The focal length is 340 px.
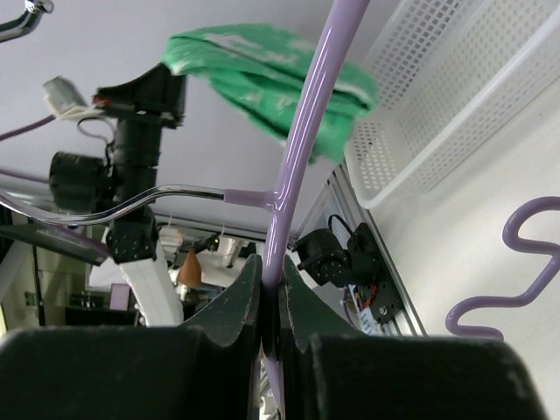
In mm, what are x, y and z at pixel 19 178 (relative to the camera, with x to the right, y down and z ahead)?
(-590, -79, 767)

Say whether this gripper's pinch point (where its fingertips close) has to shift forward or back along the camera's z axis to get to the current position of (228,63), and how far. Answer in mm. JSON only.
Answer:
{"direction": "forward", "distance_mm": 247}

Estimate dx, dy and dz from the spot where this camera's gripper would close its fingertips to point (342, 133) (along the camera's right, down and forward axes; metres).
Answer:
(0.082, -0.119, 0.279)

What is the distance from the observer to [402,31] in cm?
55.0

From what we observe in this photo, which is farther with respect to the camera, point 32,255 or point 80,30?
point 32,255

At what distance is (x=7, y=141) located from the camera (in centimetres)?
70.6

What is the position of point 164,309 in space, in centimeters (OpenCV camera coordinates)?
(-18.6, 15.5, 54.9)

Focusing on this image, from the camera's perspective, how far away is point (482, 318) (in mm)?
419

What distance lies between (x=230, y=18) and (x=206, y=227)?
503mm

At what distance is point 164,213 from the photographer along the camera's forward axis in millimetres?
877

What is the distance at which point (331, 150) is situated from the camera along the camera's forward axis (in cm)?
45.2

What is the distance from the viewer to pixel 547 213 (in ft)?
1.21

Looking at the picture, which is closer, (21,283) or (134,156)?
(134,156)

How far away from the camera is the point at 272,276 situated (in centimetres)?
10.7

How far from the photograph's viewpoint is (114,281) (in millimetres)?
3621

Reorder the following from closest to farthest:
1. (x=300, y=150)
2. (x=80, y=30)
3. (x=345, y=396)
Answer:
(x=345, y=396)
(x=300, y=150)
(x=80, y=30)

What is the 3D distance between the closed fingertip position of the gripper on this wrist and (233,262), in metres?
1.45

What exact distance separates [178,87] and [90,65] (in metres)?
0.31

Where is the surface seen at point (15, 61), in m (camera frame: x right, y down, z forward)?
(-0.473, -0.271, 0.606)

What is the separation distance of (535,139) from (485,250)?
0.472 ft

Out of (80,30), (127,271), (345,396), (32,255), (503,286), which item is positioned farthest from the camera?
(32,255)

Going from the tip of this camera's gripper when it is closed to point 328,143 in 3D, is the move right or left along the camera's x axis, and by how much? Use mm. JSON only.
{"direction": "right", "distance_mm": 66}

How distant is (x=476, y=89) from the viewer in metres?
0.49

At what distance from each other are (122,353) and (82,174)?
1.510ft

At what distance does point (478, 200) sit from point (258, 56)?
1.115ft

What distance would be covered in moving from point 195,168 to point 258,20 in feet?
1.15

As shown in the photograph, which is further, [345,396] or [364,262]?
[364,262]
